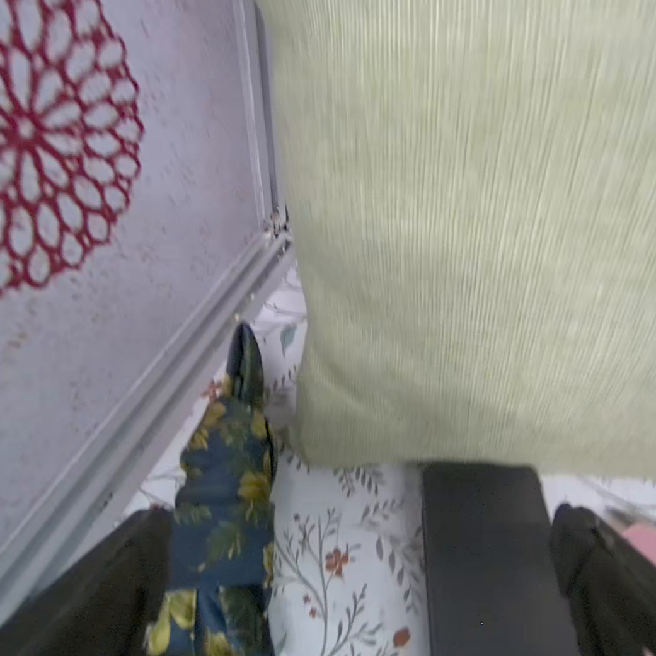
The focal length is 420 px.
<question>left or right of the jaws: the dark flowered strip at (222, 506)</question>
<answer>Left.</answer>
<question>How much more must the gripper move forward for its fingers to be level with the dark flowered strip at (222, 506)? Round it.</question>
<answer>I'd say 0.08 meters.</answer>
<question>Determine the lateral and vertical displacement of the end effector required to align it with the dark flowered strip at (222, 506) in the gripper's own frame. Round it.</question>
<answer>Move the gripper 0.07 meters left and 0.09 meters down.</answer>
